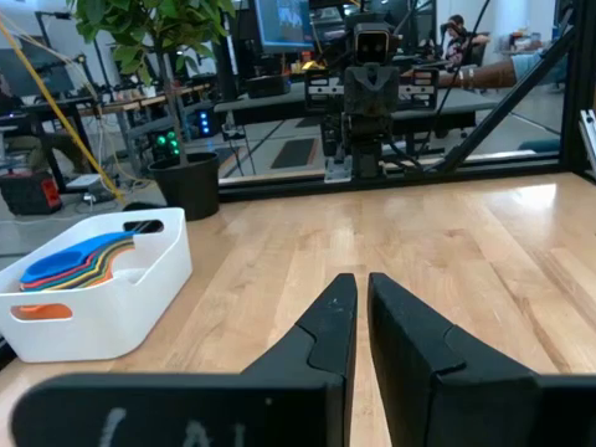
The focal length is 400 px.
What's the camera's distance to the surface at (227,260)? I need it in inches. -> Looking through the camera, the surface at (227,260) is about 22.0 inches away.
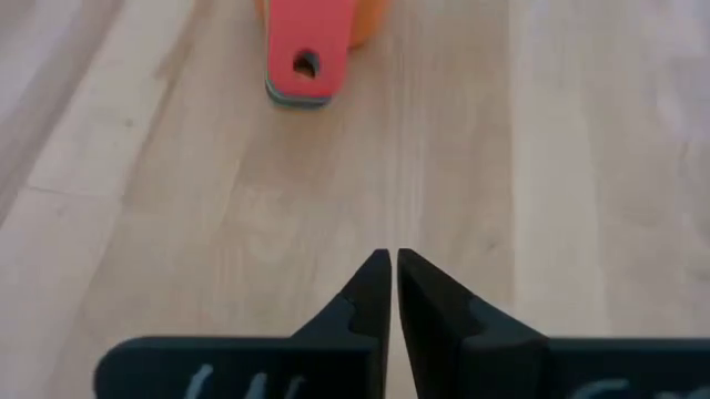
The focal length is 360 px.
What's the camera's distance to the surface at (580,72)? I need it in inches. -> Looking through the camera, the surface at (580,72) is about 8.7 inches away.
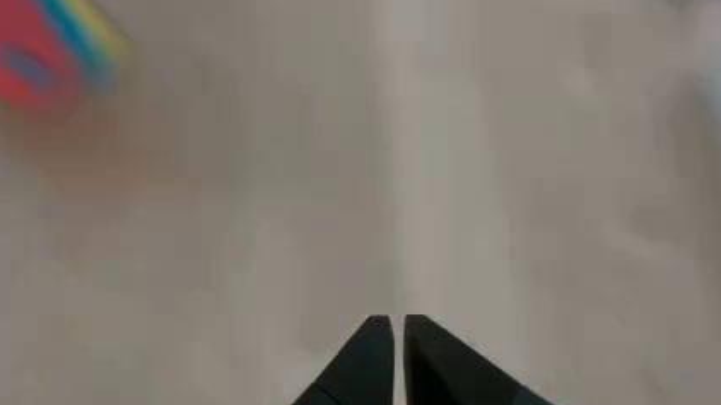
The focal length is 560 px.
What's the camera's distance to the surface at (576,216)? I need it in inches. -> Looking through the camera, the surface at (576,216) is about 9.9 inches away.
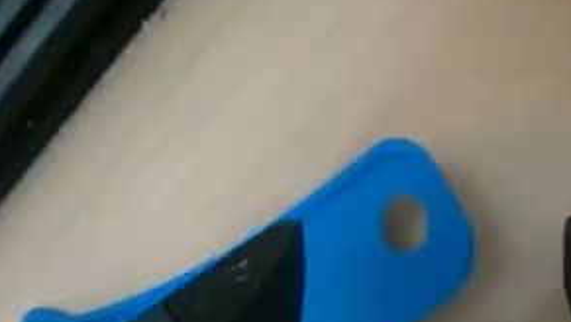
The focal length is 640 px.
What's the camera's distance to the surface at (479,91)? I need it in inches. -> Looking through the camera, the surface at (479,91) is about 4.4 inches away.
